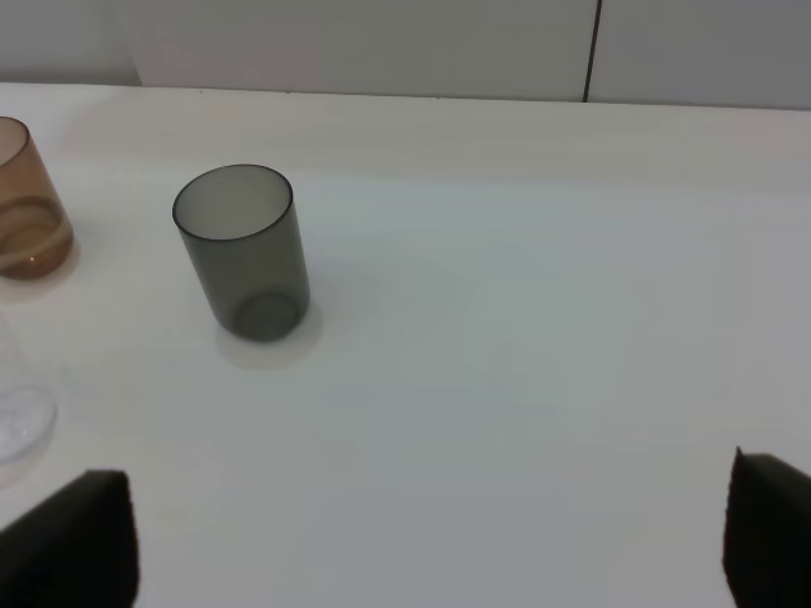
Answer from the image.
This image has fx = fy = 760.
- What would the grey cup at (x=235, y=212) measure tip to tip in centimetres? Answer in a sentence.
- Along its longest axis, the grey cup at (x=235, y=212) measures 10.8 cm.
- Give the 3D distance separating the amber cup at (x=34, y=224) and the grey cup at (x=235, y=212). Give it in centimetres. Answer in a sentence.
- As the crow flies, the amber cup at (x=34, y=224) to the grey cup at (x=235, y=212) is 15.9 cm.
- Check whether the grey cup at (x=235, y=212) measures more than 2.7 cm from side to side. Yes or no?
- Yes.
